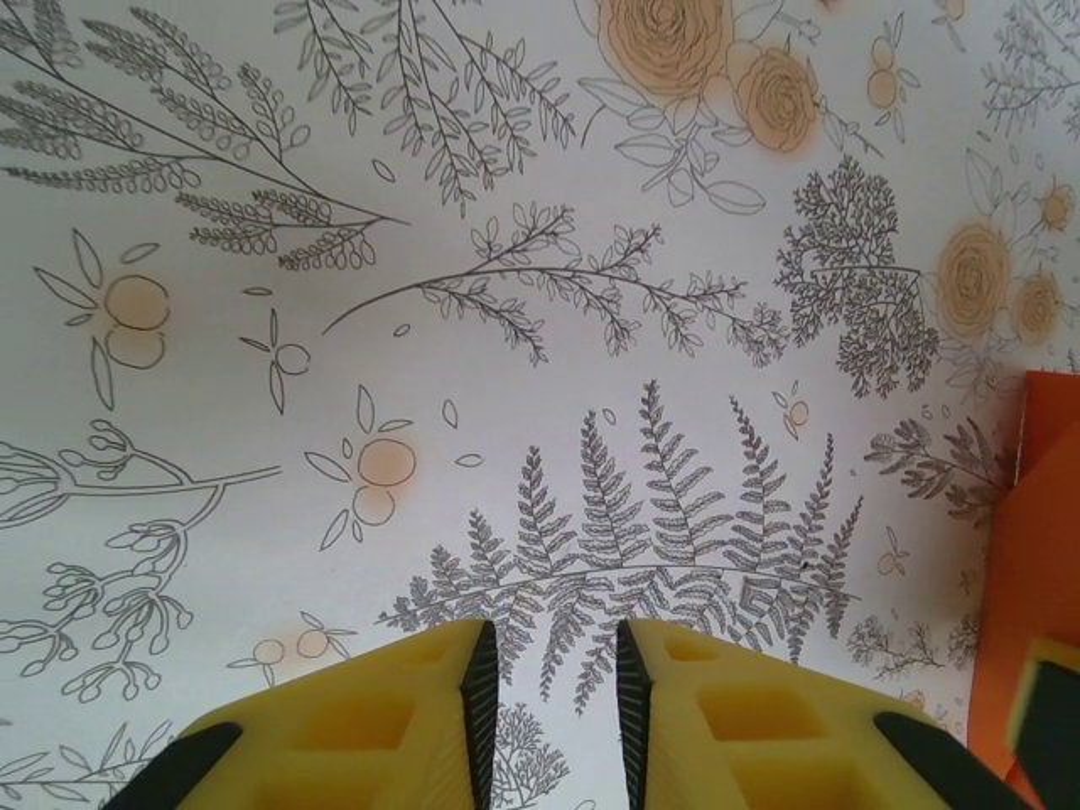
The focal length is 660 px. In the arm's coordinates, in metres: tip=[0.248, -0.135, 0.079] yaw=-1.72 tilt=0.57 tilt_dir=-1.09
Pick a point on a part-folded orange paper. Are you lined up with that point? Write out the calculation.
Part-folded orange paper: at (1033, 566)
Where the gripper would land: (422, 522)
Gap right in the picture: about 0.213 m
Gap up in the picture: about -0.044 m
Picture right, in the arm's axes = (cos(yaw), sin(yaw)) = (cos(-1.72), sin(-1.72)) = (-0.149, -0.989)
Picture up, in the arm's axes = (-sin(yaw), cos(yaw)) = (0.989, -0.149)
Move = gap right * picture right + gap up * picture up = 0.213 * (-0.149, -0.989) + (-0.044) * (0.989, -0.149) = (-0.075, -0.204) m
Goal = tip + move = (0.248, -0.135) + (-0.075, -0.204) = (0.173, -0.339) m
Distance to move = sqrt((-0.075)^2 + (-0.204)^2) = 0.217 m
Lined up (within 0.02 m)? 0.217 >= 0.02, so no
